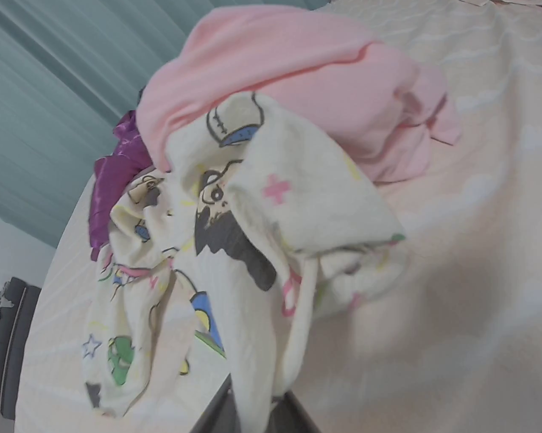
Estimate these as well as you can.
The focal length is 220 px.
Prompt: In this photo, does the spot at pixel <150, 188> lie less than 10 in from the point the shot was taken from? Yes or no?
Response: Yes.

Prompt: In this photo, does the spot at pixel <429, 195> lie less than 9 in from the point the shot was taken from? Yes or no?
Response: Yes.

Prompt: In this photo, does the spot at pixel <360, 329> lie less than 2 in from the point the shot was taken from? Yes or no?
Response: No.

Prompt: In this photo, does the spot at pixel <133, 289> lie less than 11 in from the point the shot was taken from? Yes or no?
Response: Yes.

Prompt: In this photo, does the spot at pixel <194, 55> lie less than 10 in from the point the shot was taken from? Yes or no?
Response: Yes.

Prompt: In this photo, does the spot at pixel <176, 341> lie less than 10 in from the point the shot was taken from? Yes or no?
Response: Yes.

